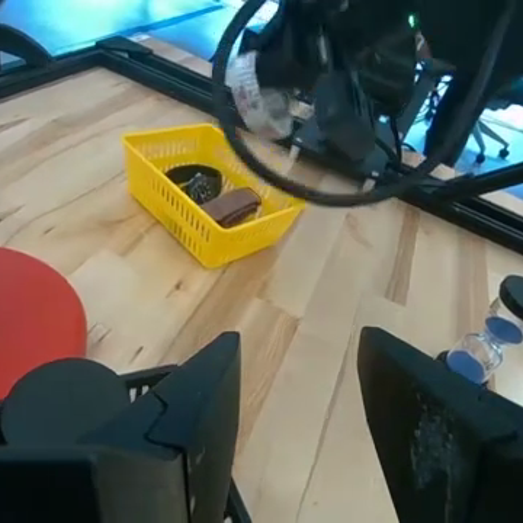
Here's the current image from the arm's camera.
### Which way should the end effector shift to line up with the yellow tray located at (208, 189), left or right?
left

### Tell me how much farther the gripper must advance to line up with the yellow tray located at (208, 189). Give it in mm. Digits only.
365

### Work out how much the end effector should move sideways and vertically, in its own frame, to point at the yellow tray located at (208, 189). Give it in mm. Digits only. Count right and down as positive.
[-64, 32]

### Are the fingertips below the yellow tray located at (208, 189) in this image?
yes

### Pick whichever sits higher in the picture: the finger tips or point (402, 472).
the finger tips

